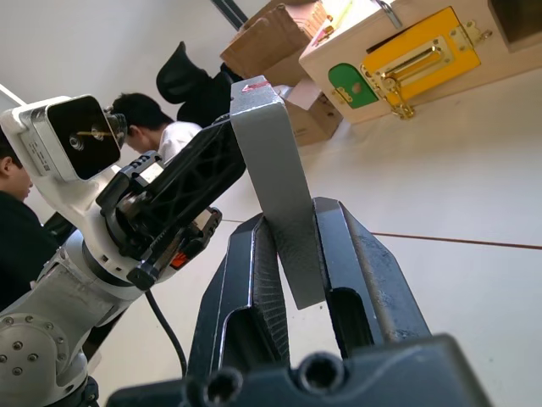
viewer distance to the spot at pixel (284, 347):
7.4 cm
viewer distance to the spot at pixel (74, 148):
15.5 cm
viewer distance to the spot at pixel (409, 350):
4.7 cm
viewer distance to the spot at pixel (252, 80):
14.2 cm
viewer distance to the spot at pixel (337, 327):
6.4 cm
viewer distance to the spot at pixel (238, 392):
5.1 cm
